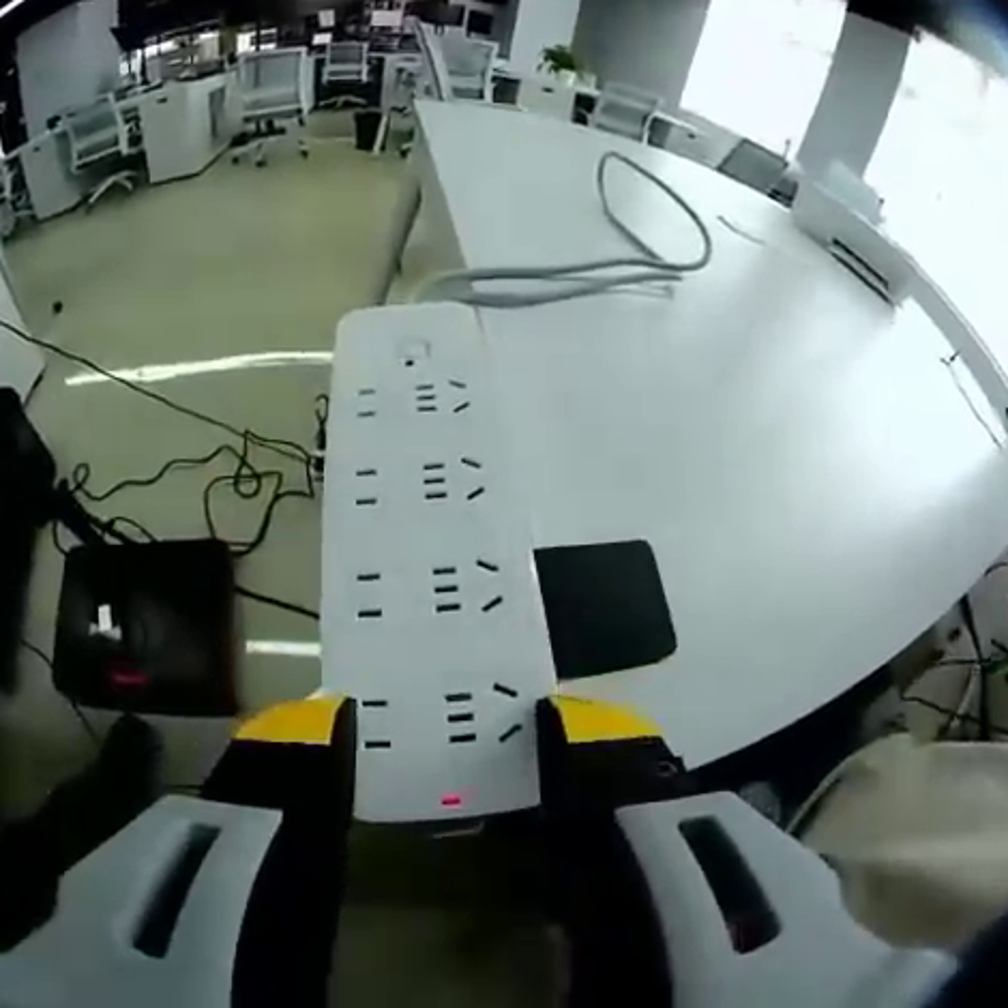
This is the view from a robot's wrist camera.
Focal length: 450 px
Side to side, the width of the white power strip at (434,620) is about 7.1 centimeters.
